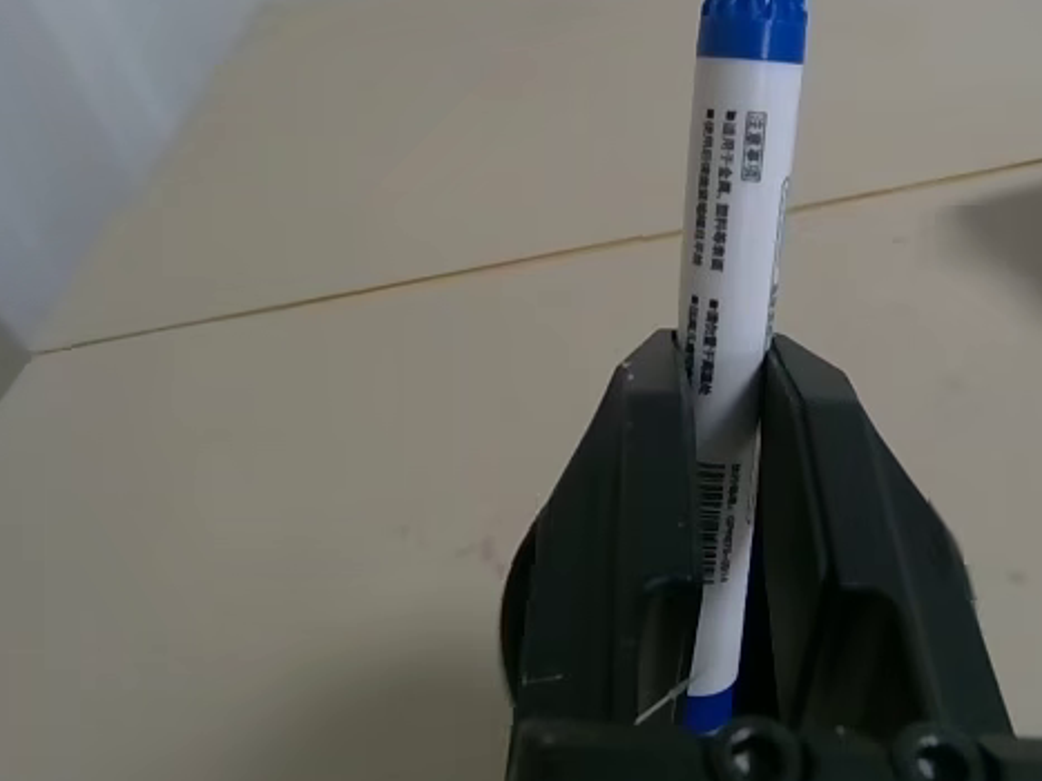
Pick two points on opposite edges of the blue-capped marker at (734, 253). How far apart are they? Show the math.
Physical span ≈ 1.2 cm
Edges: (683, 249), (776, 258)
Span in pixels = √((776 - 683)² + (258 - 249)²) = 93 px
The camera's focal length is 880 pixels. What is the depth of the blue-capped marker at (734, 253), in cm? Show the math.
Depth = focal length · physical span / span in pixels = 880 · 1.2 / 93 = 11.4 cm
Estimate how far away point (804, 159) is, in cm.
50.1
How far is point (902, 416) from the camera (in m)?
0.34
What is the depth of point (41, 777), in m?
0.28
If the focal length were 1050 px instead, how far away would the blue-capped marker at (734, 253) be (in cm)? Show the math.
Depth = focal length · physical span / span in pixels = 1050 · 1.2 / 93 = 13.5 cm
